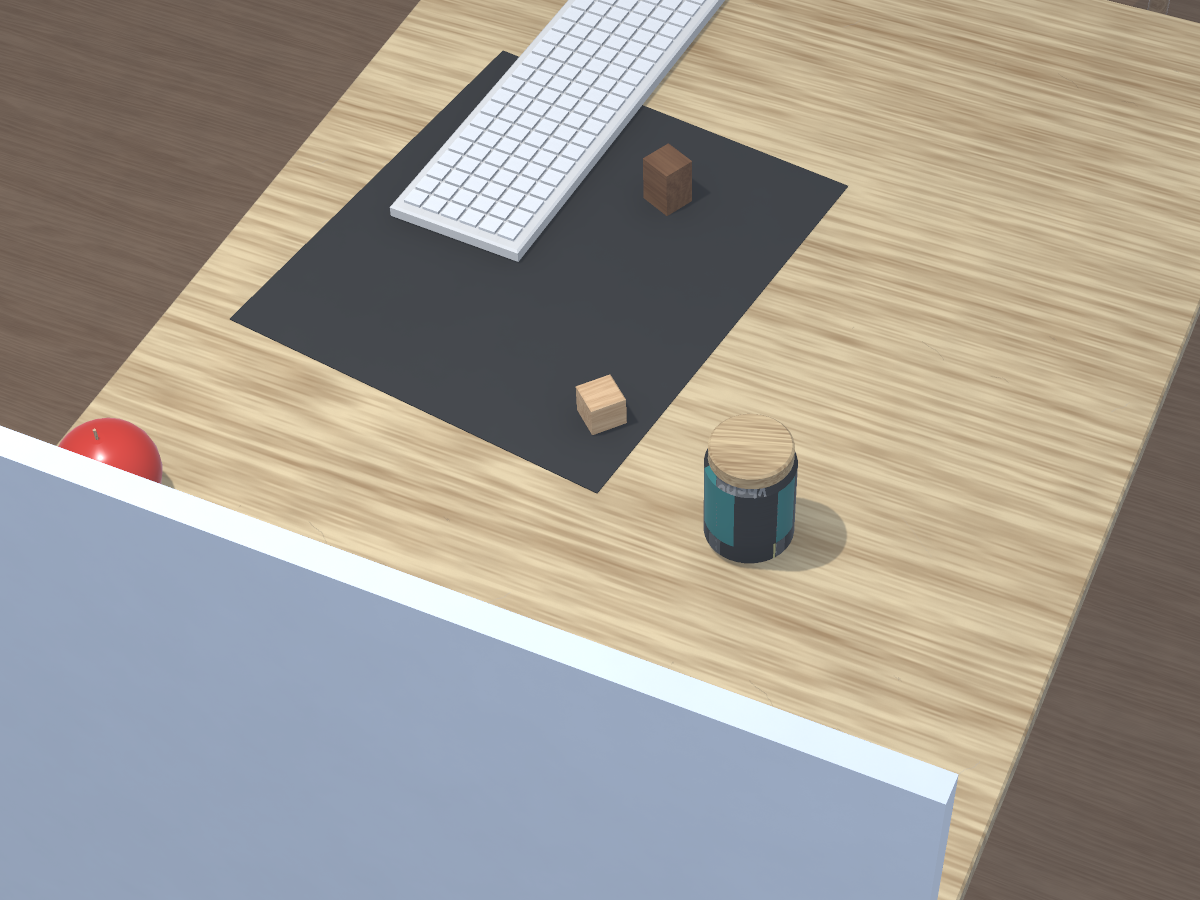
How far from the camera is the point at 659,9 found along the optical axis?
2092 millimetres

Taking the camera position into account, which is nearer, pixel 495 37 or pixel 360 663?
pixel 360 663

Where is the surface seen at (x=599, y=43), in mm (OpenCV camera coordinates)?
(0, -382, 2062)

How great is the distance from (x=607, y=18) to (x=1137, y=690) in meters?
0.935

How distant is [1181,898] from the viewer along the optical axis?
7.292ft

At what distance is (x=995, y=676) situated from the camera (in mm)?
1603

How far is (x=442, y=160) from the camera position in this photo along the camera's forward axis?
196.2 cm

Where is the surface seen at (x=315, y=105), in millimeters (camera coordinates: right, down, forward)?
(-398, -482, 3069)

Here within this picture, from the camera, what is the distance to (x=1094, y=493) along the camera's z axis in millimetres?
1712

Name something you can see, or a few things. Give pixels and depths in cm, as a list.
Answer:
- jar [750,488]: 160.7 cm
- cube [601,404]: 174.7 cm

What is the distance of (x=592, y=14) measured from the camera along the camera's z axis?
209.0 cm

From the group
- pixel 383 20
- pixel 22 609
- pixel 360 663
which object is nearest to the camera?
pixel 360 663

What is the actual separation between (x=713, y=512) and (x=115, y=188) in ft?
5.146

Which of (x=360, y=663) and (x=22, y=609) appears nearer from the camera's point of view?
(x=360, y=663)

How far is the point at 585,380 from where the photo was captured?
1805 mm

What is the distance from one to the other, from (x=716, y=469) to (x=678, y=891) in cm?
37.9

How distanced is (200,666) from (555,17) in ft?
2.994

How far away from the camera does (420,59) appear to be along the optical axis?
2.083 metres
